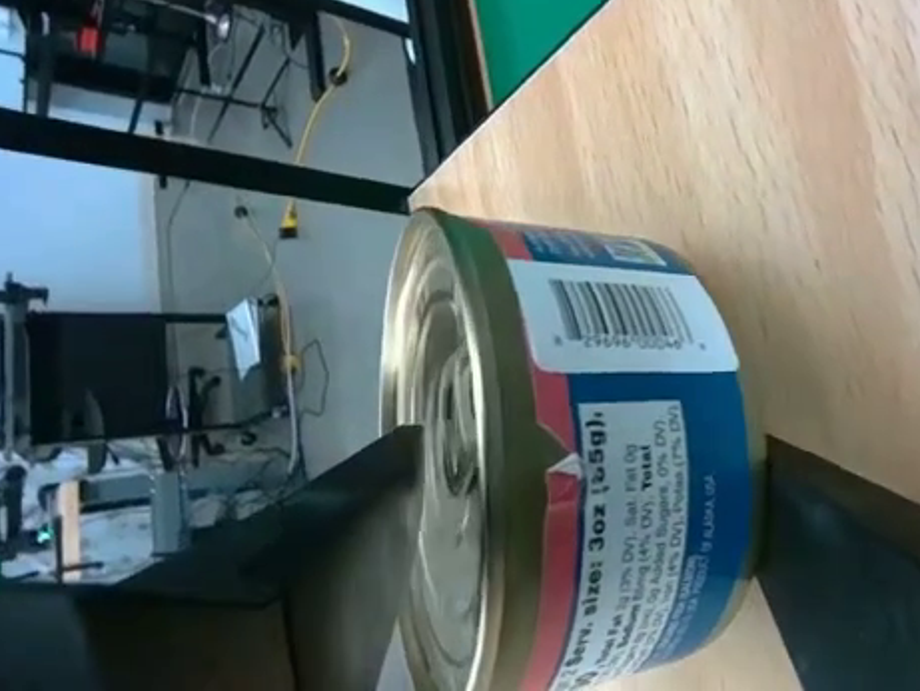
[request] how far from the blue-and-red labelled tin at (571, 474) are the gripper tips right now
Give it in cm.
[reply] 2.6cm
